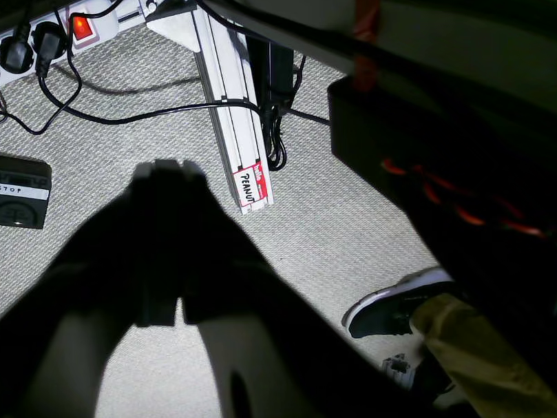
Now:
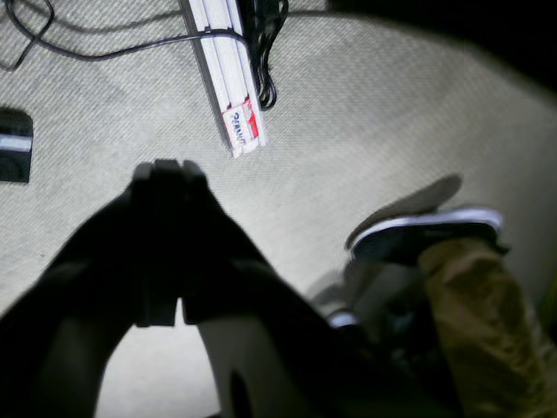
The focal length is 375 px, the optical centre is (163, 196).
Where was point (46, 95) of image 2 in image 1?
[66, 147]
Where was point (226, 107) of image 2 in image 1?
[237, 168]
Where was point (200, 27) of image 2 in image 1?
[217, 96]
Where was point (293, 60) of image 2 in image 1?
[304, 125]
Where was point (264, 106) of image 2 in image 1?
[274, 166]
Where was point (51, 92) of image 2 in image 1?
[71, 145]
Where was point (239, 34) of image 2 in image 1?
[254, 104]
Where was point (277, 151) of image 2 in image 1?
[284, 206]
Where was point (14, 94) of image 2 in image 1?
[37, 146]
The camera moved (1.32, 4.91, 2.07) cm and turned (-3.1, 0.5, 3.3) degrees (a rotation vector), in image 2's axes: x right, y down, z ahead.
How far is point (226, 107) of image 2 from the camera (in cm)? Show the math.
Match in image 1: (237, 168)
Lens distortion: small
With the camera's turn undone = (237, 168) rotated by (3.1, -0.5, -3.3) degrees = (232, 143)
Disparity in y = 143 − 107 = 36 px
Pixels from centre = 143 − 196 = -53 px
Depth = (focal length × move down − pixels from centre × move ahead) / disparity = (375 × 4.91 − (-53) × 2.07) / 36 = (1841.25 − (-109.71)) / 36 = 1950.96 / 36 = 54.2 cm
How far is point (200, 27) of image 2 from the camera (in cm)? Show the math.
Match in image 1: (217, 96)
Lens distortion: small
With the camera's turn undone = (217, 96) rotated by (3.1, -0.5, -3.3) degrees = (208, 71)
Disparity in y = 71 − 27 = 44 px
Pixels from centre = 71 − 196 = -125 px
Depth = (focal length × move down − pixels from centre × move ahead) / disparity = (375 × 4.91 − (-125) × 2.07) / 44 = (1841.25 − (-258.75)) / 44 = 2100 / 44 = 47.7 cm
